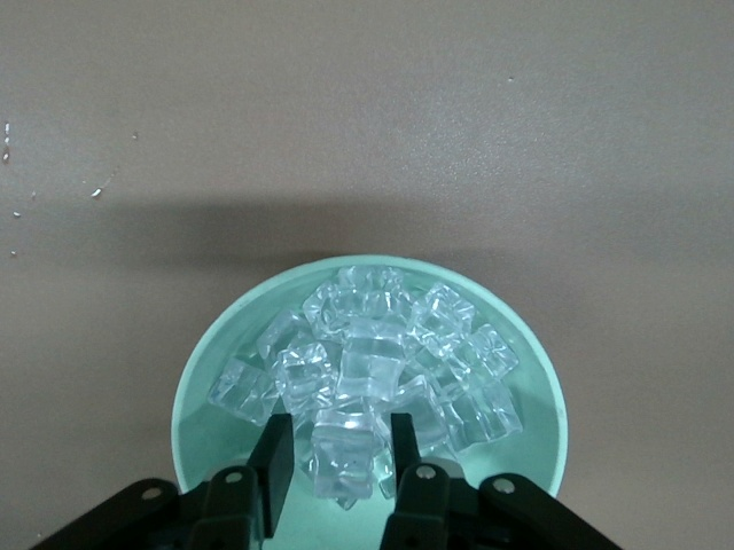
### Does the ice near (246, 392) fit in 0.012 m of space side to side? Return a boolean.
false

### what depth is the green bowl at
The green bowl is at a depth of 0.16 m.

